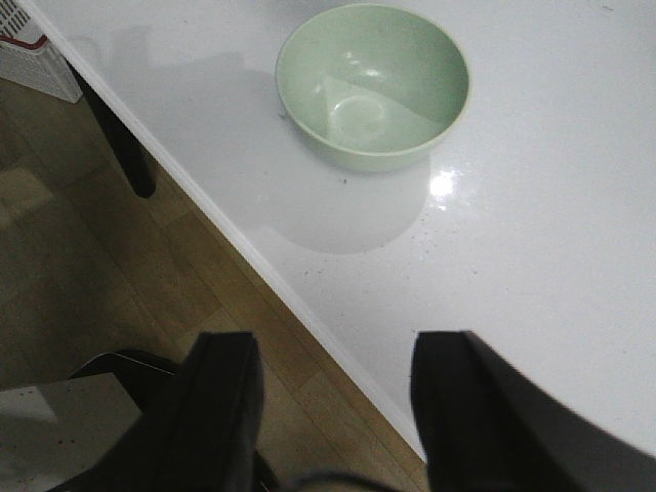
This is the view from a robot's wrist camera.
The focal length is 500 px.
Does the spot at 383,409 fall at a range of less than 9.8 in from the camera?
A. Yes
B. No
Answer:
B
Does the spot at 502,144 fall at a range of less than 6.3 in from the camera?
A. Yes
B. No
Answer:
B
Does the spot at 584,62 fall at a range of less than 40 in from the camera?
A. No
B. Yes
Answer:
B
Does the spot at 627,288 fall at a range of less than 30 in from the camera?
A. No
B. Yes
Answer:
B
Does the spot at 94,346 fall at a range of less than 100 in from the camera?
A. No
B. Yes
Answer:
B
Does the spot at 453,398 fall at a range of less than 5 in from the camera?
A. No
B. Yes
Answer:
B
